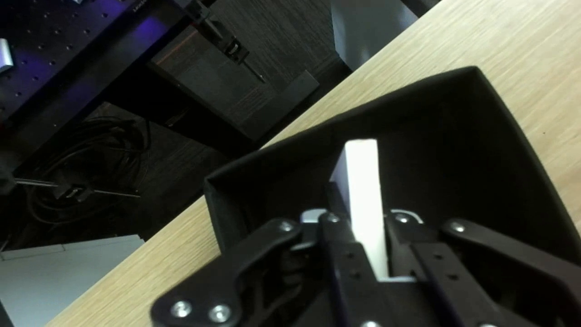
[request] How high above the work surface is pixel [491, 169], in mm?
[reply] 27 mm
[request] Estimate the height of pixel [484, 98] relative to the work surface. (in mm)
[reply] 48 mm
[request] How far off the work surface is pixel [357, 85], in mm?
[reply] 0 mm
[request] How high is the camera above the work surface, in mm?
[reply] 240 mm
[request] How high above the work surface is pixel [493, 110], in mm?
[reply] 50 mm
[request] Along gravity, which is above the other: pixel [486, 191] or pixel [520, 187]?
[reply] Pixel [520, 187]
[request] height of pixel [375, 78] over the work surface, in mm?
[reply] 0 mm
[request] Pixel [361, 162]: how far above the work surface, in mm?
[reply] 98 mm
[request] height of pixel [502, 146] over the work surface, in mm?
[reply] 44 mm
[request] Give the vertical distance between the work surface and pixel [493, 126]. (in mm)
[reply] 44 mm
